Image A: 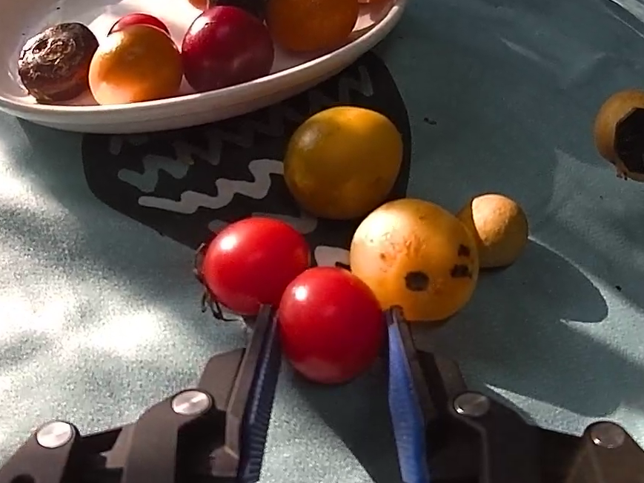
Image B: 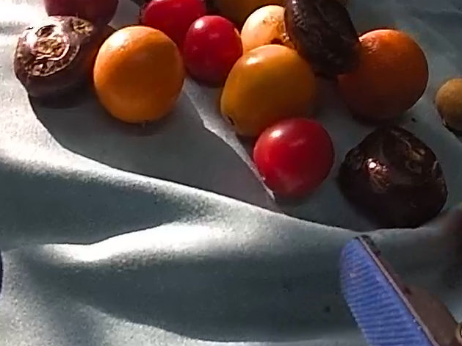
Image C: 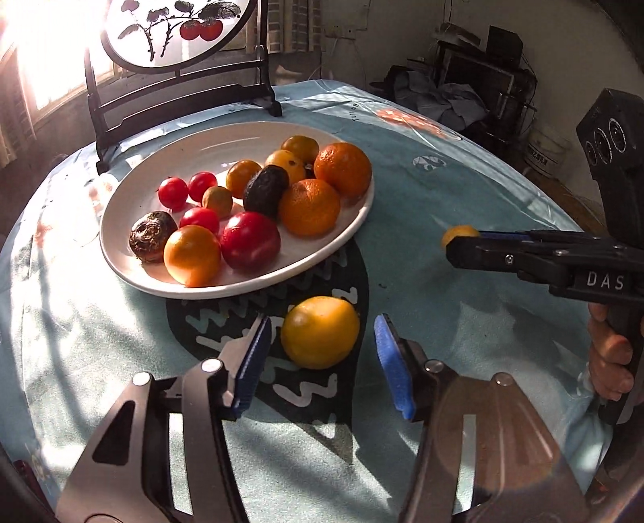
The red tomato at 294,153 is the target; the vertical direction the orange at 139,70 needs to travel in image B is down.
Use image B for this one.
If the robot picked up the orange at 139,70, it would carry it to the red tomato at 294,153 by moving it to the right in the frame.
